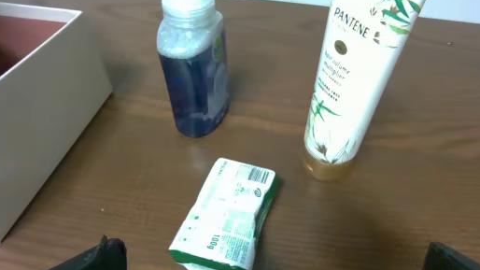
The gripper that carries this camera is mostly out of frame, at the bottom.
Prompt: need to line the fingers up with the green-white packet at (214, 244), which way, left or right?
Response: left

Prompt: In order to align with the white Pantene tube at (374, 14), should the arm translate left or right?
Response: right

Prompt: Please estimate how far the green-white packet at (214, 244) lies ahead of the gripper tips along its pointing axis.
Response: 8.3 cm

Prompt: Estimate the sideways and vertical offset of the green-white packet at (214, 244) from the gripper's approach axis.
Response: 3.8 cm to the left, 6.4 cm down

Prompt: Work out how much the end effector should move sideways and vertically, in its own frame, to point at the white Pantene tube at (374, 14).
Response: 5.5 cm to the right, 7.2 cm up

